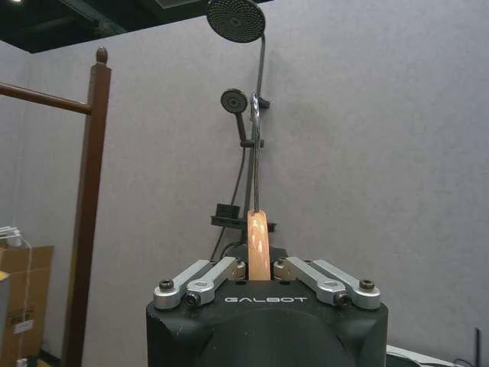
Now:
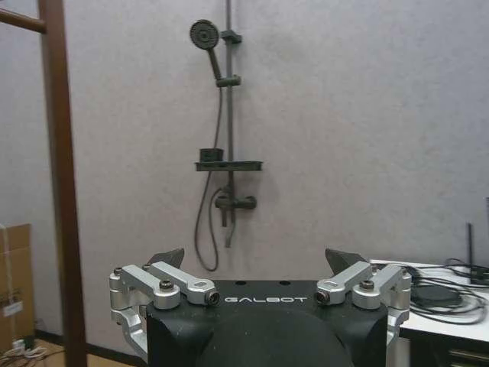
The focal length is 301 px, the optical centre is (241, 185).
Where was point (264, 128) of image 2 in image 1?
[281, 191]
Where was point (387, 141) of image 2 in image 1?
[401, 222]
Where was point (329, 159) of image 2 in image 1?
[341, 231]
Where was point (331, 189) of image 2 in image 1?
[340, 261]
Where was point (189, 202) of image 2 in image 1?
[202, 251]
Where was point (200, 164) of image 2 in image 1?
[215, 218]
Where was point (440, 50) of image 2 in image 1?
[460, 141]
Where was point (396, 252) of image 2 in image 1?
[403, 337]
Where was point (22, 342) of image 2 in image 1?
[25, 361]
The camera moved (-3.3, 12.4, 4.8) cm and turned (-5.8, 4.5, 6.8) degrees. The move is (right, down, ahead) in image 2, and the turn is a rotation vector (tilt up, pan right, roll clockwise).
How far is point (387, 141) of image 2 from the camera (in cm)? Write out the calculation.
Match in image 1: (401, 222)
Lens distortion: small
Without the rotation = (401, 222) rotated by (5.8, -4.5, -6.8) degrees = (373, 174)
Parallax in y = 174 − 141 = 33 px
Pixels from centre = 174 − 185 = -11 px
Depth = (focal length × move down − pixels from centre × move ahead) ÷ parallax = (301 × 12.4 − (-11) × 4.8) ÷ 33 = (3732.4 − (-52.8)) ÷ 33 = 3785.2 ÷ 33 = 114.7 cm
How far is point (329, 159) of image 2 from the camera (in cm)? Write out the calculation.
Match in image 1: (341, 231)
Lens distortion: small
Without the rotation = (341, 231) rotated by (5.8, -4.5, -6.8) degrees = (317, 189)
Parallax in y = 189 − 159 = 30 px
Pixels from centre = 189 − 185 = 4 px
Depth = (focal length × move down − pixels from centre × move ahead) ÷ parallax = (301 × 12.4 − 4 × 4.8) ÷ 30 = (3732.4 − 19.2) ÷ 30 = 3713.2 ÷ 30 = 123.8 cm
